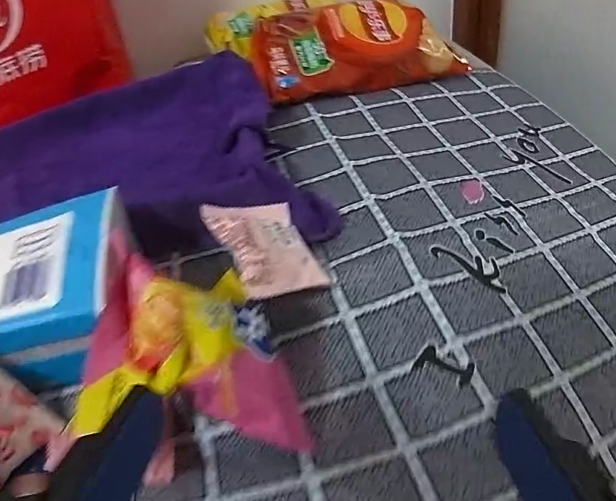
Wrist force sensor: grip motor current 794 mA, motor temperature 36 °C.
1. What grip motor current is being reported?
794 mA
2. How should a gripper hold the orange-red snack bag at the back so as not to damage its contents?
Gently, by an edge, without squeezing.
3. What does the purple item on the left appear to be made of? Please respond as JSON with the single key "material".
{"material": "fabric"}
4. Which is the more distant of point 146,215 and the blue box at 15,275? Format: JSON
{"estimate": "point 146,215"}
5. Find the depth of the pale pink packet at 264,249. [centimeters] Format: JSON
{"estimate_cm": 23.7}
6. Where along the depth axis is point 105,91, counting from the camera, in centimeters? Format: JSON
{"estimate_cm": 39.7}
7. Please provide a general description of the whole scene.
Several packaged items, including bright snack bags, a blue box and smaller packets, lie on a grey surface with a white grid pattern and black lettering. A purple cloth is spread across the left side, with a red bag behind it. Two dark gripper fingers are visible at the bottom of the view.
